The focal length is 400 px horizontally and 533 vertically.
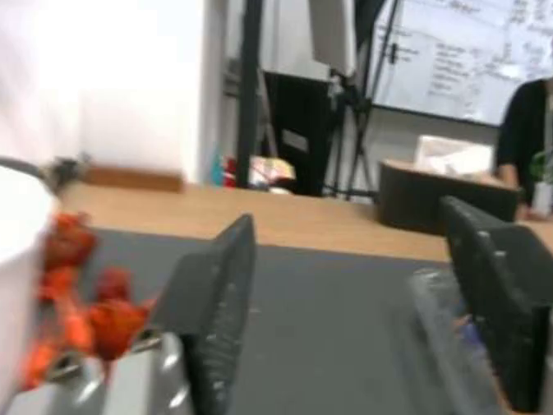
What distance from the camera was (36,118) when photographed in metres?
0.672

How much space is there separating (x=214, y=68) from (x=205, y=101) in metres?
0.122

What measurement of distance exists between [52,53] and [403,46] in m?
1.974

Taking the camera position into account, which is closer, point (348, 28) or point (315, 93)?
point (348, 28)

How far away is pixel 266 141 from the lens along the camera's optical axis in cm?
250.5

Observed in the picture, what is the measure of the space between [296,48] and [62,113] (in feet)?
6.203

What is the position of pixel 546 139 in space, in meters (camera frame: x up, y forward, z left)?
(0.227, 1.667, -1.197)

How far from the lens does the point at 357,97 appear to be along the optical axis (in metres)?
1.824

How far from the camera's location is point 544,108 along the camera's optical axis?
166.1 cm

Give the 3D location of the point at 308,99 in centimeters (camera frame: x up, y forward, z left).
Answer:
(49.7, 244.3, -20.0)

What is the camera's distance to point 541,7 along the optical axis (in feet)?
7.350

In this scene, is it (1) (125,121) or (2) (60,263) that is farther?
(1) (125,121)

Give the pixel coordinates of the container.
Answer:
(446, 334)

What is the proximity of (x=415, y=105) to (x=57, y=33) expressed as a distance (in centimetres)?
203.2

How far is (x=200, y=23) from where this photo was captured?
2.195 ft

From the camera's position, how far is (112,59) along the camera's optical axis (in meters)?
0.617

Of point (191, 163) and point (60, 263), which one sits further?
point (191, 163)

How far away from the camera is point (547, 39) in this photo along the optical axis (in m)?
2.286
